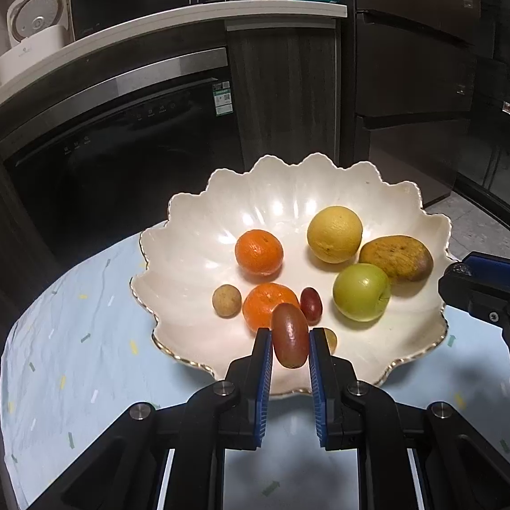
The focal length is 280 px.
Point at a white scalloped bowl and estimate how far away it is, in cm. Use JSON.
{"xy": [186, 211], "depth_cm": 28.2}
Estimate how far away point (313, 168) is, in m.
0.326
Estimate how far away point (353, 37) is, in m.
0.548
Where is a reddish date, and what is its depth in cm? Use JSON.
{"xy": [289, 336], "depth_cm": 11.7}
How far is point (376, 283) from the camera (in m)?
0.207
